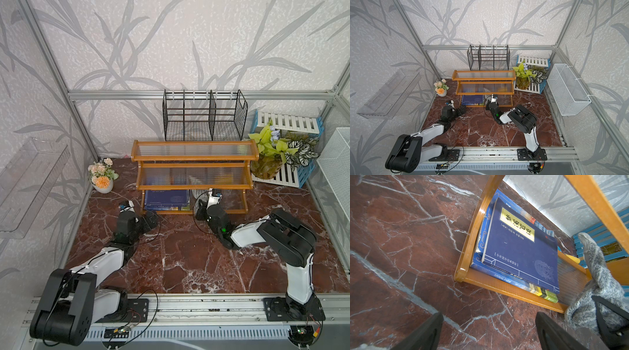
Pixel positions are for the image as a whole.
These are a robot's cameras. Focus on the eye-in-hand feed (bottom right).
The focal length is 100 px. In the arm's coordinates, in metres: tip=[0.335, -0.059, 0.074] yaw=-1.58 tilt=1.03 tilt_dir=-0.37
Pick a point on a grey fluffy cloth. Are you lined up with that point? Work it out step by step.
Grey fluffy cloth: pixel (597, 281)
Where the gripper would land if lowered straight down: (467, 316)
Offset right in the image ≈ 0.218 m
Offset up in the image ≈ 0.053 m
Image right, in the arm's axes = (cos(yaw), sin(yaw)) = (cos(-1.58), sin(-1.58)) = (-0.009, -1.000)
Image up, in the arm's axes = (-sin(yaw), cos(yaw)) = (1.000, -0.009)
Move = offset right × image right + offset up × image up = 0.218 × (-0.009, -1.000) + 0.053 × (1.000, -0.009) = (0.051, -0.218) m
Goal = tip + move = (0.335, -0.059) + (0.051, -0.218) = (0.386, -0.277) m
Length of the move = √(0.051² + (-0.218)²) = 0.224 m
Lined up (within 0.02 m)? 0.224 ≥ 0.02, so no
